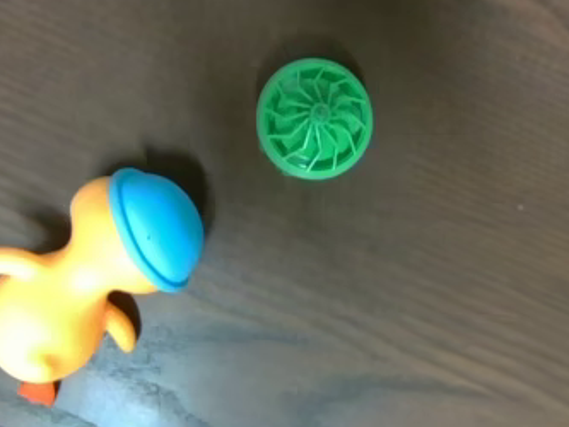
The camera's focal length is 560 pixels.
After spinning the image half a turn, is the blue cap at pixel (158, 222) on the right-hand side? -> yes
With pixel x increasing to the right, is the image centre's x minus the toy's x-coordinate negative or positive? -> positive
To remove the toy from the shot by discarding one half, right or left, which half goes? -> left
